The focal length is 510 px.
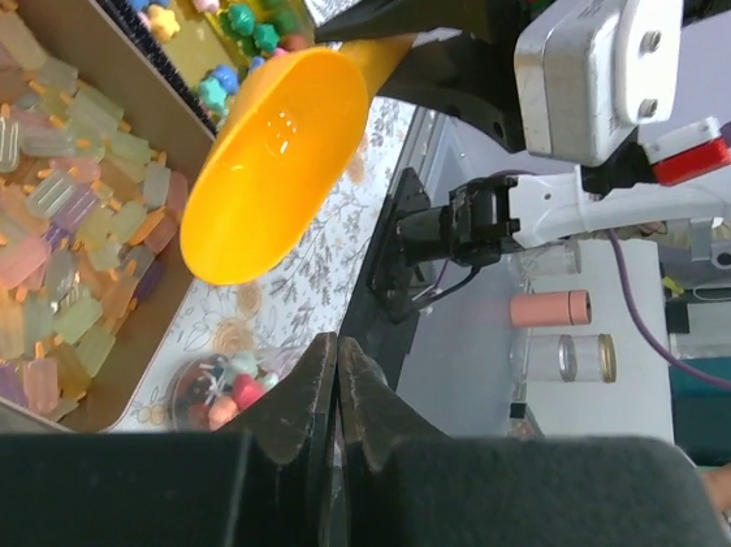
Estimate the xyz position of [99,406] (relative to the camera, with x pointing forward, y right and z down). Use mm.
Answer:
(246, -133, 66)

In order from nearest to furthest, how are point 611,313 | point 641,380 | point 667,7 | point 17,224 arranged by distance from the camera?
point 667,7 → point 17,224 → point 641,380 → point 611,313

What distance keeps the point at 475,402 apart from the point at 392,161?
381 millimetres

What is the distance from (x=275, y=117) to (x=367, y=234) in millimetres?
340

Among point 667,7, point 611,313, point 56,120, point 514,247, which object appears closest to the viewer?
point 667,7

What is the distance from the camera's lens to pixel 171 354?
32.8 centimetres

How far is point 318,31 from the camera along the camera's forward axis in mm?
266

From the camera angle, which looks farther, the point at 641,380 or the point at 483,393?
the point at 641,380

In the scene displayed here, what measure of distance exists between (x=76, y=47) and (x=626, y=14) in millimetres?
270

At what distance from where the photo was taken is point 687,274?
109.87 inches

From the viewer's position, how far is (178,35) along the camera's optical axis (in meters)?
0.363

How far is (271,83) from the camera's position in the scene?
19.5cm

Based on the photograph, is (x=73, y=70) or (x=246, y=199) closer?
(x=246, y=199)

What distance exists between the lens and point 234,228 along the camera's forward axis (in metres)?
0.207

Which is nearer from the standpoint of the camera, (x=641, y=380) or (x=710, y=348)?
(x=641, y=380)

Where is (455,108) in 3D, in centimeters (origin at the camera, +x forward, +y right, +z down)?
(24.5, 4.3, -7.8)

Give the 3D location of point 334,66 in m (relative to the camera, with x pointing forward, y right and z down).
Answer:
(0.229, -0.014, -0.092)

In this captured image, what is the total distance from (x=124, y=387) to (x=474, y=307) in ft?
2.074

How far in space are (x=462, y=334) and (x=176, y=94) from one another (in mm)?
561

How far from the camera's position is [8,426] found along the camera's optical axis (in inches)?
8.24

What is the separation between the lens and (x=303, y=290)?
453 mm

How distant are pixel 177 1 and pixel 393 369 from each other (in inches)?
15.97

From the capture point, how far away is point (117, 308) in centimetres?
28.8
